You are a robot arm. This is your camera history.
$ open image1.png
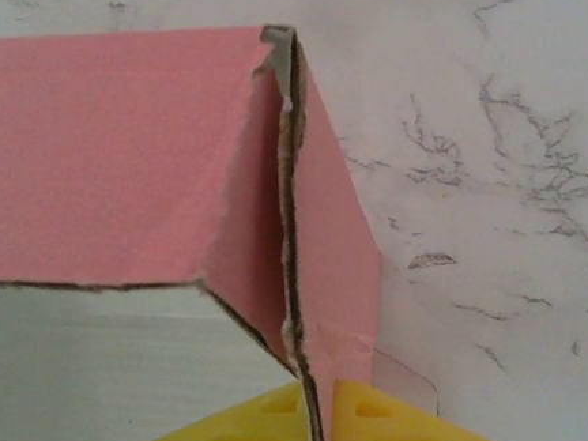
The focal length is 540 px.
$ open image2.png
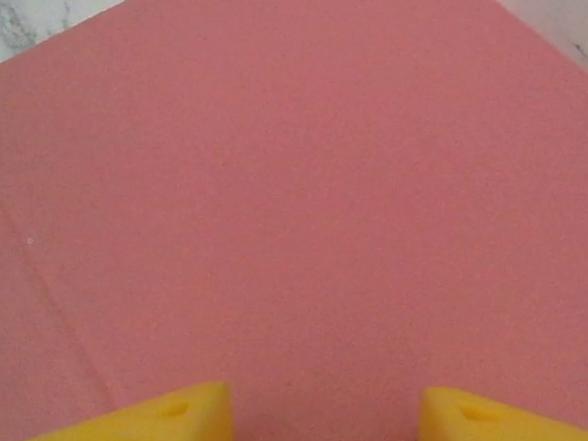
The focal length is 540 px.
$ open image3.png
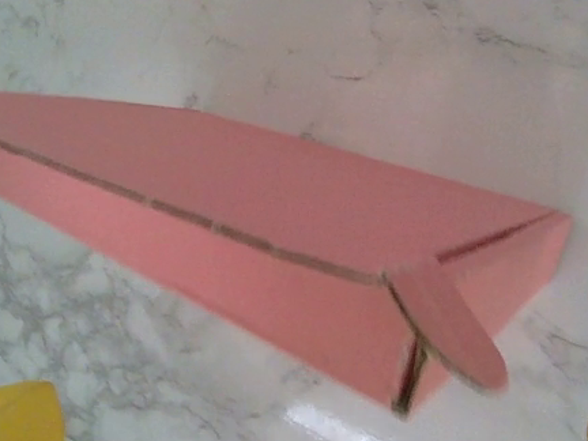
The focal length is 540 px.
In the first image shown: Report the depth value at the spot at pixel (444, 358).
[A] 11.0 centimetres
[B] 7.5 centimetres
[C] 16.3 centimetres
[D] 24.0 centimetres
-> C
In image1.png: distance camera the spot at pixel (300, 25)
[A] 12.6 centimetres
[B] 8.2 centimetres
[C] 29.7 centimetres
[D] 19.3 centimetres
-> D
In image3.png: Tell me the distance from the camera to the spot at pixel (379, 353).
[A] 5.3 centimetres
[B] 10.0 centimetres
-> B
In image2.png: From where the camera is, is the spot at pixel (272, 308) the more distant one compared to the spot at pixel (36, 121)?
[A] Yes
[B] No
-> B
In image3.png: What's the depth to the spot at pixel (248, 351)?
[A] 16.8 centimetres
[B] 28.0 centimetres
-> B
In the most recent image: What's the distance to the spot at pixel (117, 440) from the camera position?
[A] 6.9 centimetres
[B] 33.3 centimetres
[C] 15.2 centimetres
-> B
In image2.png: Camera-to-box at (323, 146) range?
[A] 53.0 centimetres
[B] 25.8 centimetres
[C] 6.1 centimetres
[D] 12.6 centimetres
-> D
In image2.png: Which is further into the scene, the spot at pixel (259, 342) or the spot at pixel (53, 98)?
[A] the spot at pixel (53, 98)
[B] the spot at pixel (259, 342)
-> A
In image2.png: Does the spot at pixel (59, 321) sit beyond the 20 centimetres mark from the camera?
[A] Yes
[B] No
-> B
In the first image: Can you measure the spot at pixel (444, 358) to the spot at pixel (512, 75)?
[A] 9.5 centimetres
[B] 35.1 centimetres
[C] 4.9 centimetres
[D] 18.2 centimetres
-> A
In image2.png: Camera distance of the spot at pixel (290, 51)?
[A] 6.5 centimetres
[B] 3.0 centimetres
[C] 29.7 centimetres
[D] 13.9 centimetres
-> D
